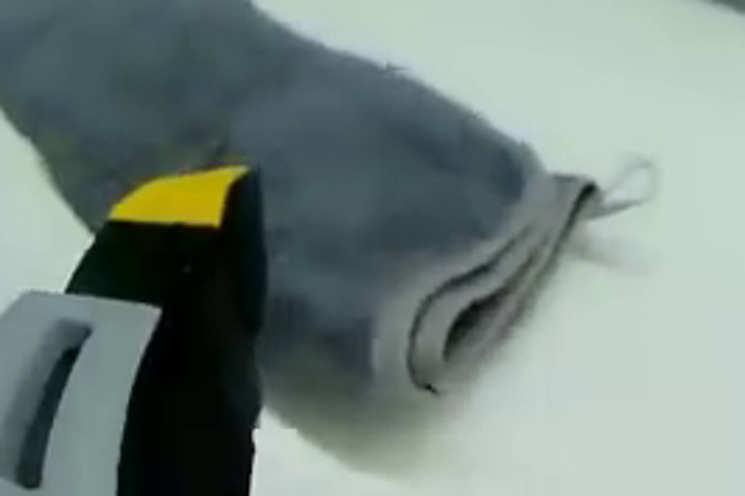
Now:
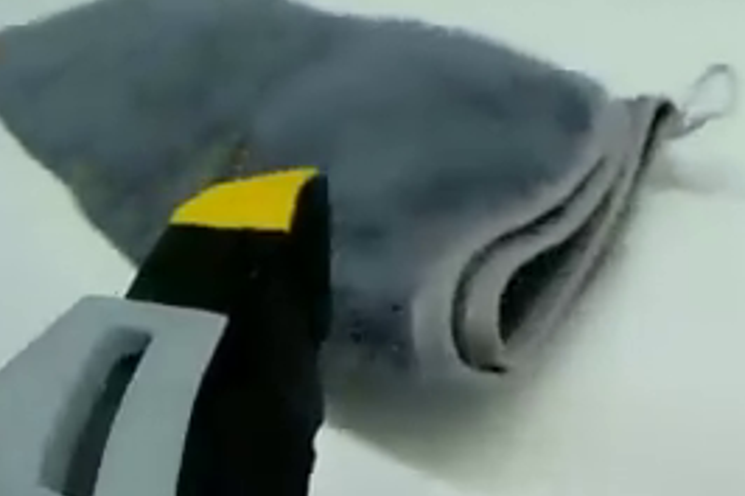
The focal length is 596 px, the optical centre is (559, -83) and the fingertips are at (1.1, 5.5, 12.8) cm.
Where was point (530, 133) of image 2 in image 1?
[469, 190]
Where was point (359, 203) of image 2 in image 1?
[322, 225]
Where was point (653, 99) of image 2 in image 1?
[580, 179]
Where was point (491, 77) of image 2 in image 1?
[443, 129]
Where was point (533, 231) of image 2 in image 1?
[471, 280]
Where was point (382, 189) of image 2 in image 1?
[342, 216]
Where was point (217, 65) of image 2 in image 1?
[194, 63]
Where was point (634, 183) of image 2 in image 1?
[554, 251]
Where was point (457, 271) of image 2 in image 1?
[415, 306]
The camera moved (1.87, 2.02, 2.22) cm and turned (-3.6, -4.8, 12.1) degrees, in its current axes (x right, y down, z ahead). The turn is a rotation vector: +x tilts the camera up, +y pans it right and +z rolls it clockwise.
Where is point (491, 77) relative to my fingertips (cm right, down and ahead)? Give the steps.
Match in image 1: (443, 129)
Lens distortion: small
With the camera's turn undone = (443, 129) rotated by (3.6, 4.8, -12.1) degrees = (537, 100)
Disparity in x = 537 - 491 = 46 px
Pixels from centre = 537 - 559 = -22 px
Depth = (focal length * move right - pixels from centre * move ahead) / disparity = (596 * 1.87 - (-22) * 2.22) / 46 = (1114.52 - (-48.84)) / 46 = 1163.36 / 46 = 25.3 cm
Right of the camera: about -3.0 cm
Down from the camera: about 6.9 cm
From the fingertips = (right, down, depth) - fingertips = (-3.0, 6.9, 25.3) - (1.1, 5.5, 12.8) = (-4.1, 1.4, 12.5) cm
Between the fingers? no
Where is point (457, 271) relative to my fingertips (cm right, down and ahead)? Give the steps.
Match in image 1: (415, 306)
Lens distortion: large, but it mostly cancels out here
With the camera's turn undone = (415, 306) rotated by (3.6, 4.8, -12.1) degrees = (547, 266)
Disparity in x = 547 - 457 = 90 px
Pixels from centre = 547 - 559 = -12 px
Depth = (focal length * move right - pixels from centre * move ahead) / disparity = (596 * 1.87 - (-12) * 2.22) / 90 = (1114.52 - (-26.64)) / 90 = 1141.16 / 90 = 12.7 cm
Right of the camera: about -2.5 cm
Down from the camera: about 8.7 cm
From the fingertips = (right, down, depth) - fingertips = (-2.5, 8.7, 12.7) - (1.1, 5.5, 12.8) = (-3.6, 3.2, -0.1) cm
Between the fingers? no
